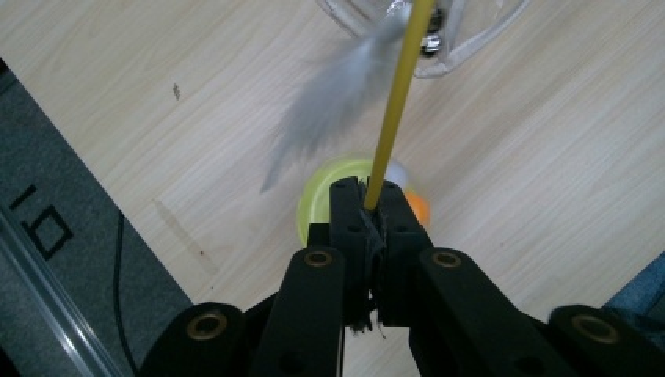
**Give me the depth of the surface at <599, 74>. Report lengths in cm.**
28.4 centimeters

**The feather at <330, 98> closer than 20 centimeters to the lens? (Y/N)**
N

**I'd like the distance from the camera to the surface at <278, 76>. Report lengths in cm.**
30.9 centimeters

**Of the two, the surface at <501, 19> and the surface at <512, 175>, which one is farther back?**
the surface at <512, 175>

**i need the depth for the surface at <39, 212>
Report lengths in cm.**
99.1 centimeters

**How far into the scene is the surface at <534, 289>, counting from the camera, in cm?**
27.4 centimeters

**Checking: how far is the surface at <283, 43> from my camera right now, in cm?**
31.1 centimeters

